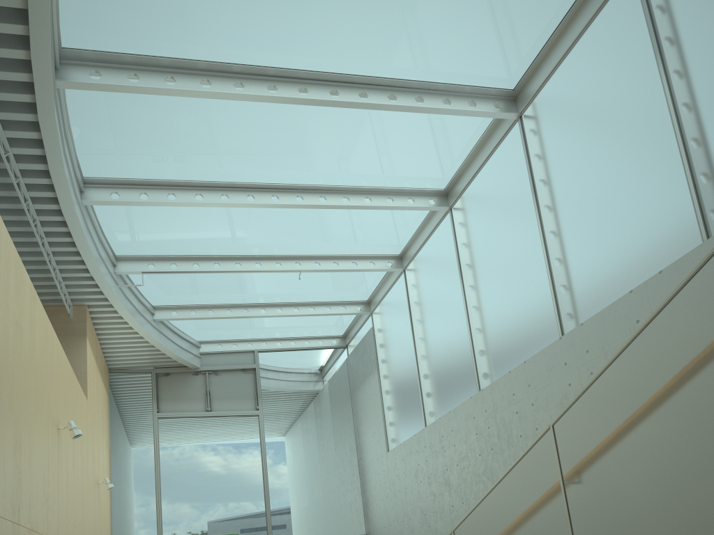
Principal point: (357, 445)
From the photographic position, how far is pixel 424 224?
28.2ft

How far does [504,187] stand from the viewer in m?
6.63

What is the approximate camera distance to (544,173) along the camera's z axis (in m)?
5.94

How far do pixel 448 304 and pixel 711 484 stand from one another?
6.01 meters

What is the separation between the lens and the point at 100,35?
15.7 ft

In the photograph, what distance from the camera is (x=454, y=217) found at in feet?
25.6

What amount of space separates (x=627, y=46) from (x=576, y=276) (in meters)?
1.83

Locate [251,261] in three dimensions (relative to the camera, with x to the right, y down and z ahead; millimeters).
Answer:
(-1561, -2709, 8756)

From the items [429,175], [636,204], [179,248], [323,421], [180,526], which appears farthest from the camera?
[323,421]

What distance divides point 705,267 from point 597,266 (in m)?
3.08

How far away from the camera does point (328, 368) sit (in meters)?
12.4

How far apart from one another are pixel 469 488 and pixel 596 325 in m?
2.95

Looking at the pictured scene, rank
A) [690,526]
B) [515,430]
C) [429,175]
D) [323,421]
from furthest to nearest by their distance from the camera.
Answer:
[323,421]
[429,175]
[515,430]
[690,526]

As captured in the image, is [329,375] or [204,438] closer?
[204,438]

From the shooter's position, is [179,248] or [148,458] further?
[148,458]

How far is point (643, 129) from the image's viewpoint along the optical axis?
4.70m

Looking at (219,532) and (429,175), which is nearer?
(429,175)

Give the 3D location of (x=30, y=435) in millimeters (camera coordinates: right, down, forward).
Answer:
(-2575, -70, 4669)

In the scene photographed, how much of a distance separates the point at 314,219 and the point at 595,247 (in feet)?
13.3

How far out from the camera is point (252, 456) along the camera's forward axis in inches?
455

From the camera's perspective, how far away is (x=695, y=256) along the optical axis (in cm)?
425

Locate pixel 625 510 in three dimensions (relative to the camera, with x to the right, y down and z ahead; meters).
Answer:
(1.31, 0.32, 2.89)

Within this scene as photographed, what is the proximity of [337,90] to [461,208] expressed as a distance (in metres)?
2.48
